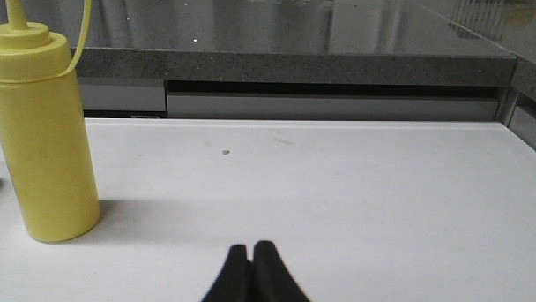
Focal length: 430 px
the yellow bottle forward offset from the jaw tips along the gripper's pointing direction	0.200 m
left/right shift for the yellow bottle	Left: 0.156 m
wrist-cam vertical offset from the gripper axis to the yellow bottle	Up: 0.016 m
